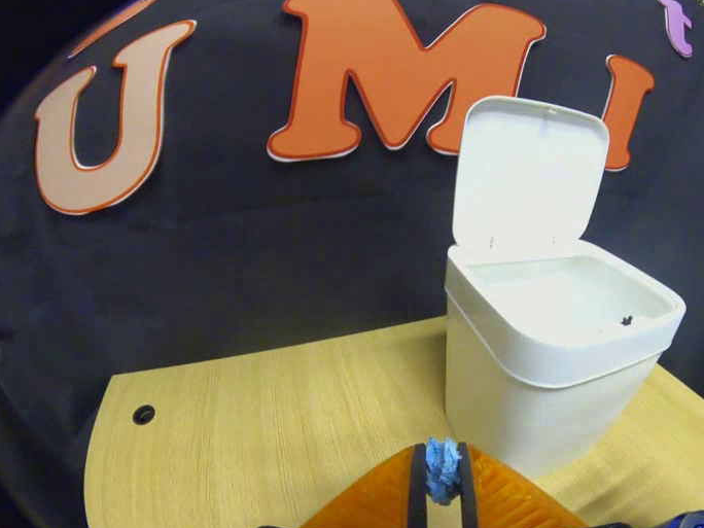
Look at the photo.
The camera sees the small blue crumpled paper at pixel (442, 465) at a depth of 91 mm.
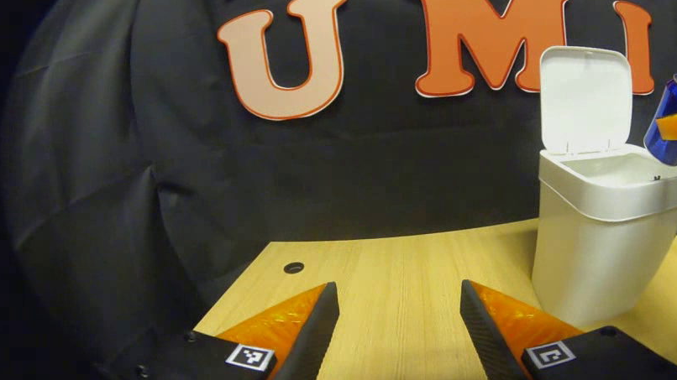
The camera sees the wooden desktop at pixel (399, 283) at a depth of 509 mm.
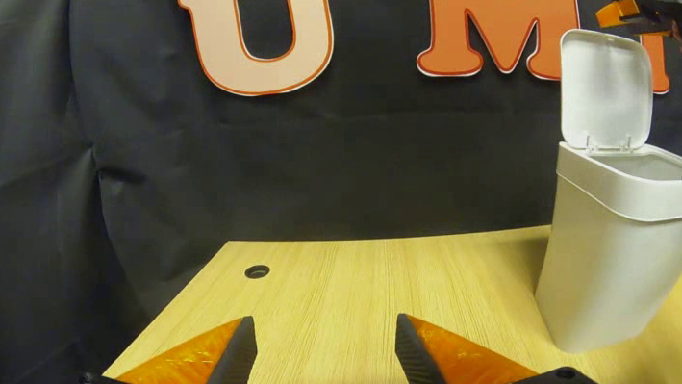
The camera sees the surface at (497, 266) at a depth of 529 mm.
